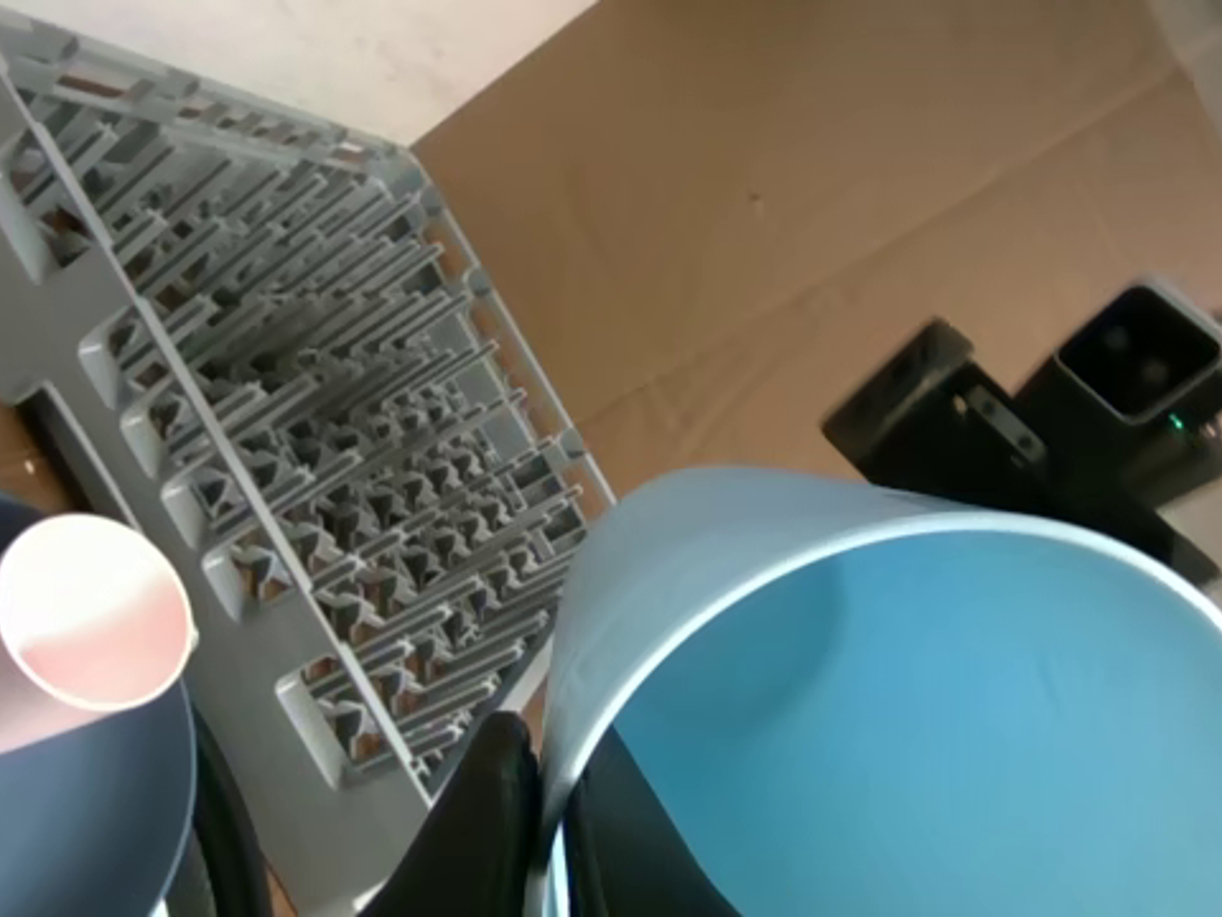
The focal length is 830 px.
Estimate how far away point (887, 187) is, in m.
0.902
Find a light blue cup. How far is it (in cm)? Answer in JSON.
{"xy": [953, 724], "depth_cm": 13.6}
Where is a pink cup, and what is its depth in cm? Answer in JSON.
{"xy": [59, 645], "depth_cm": 28.9}
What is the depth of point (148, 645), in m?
0.314
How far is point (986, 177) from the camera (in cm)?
87.5
